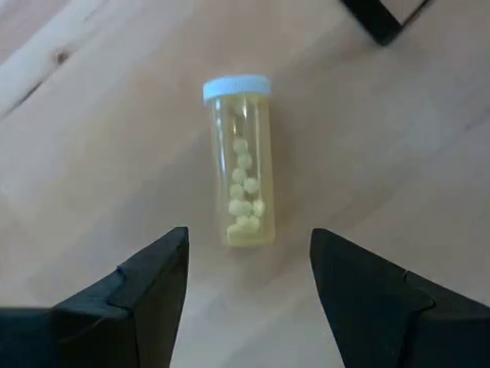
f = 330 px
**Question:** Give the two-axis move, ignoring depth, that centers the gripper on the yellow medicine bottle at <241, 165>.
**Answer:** left: 0.4 centimeters and up: 1.5 centimeters

